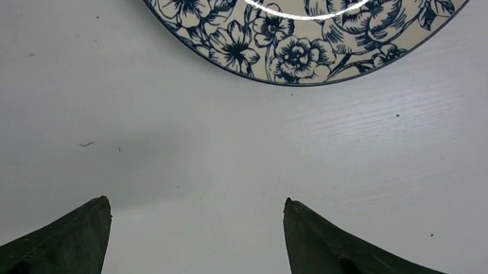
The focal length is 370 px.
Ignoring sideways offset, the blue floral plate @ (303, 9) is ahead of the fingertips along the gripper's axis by 12cm.
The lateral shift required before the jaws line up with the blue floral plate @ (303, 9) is 6cm to the right.
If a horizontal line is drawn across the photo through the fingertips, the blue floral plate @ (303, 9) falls above it.
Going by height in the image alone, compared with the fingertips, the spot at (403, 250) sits lower.
